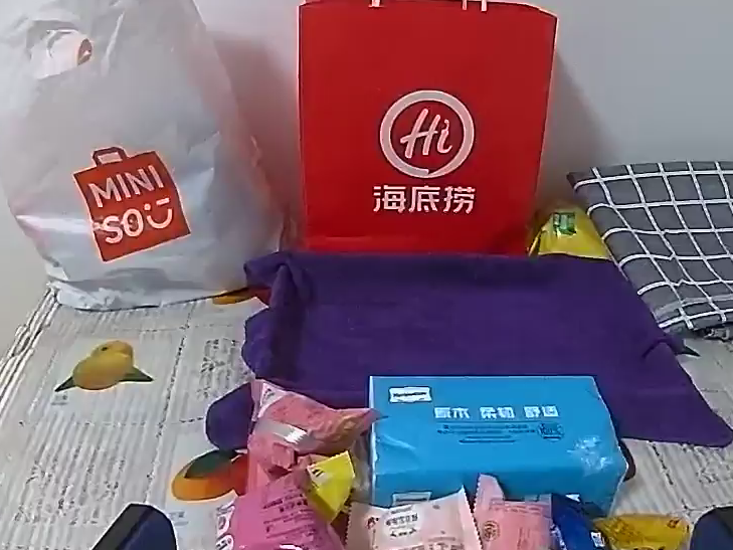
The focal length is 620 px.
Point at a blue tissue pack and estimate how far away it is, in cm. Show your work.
Position in the image: (531, 432)
Opposite edges: (372, 443), (618, 443)
Size in pixels = 618 − 372 = 246 px
True size ≈ 15.1 cm
Distance = focal length × true size / size in pixels = 620 × 15.1 / 246 = 38.1 cm
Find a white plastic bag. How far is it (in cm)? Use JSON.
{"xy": [129, 160], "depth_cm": 46.3}
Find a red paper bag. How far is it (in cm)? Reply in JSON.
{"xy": [424, 101], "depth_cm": 51.7}
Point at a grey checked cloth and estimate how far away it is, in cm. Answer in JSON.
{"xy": [726, 250], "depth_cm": 64.6}
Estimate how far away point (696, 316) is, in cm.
55.3
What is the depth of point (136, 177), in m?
0.477
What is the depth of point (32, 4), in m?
0.474
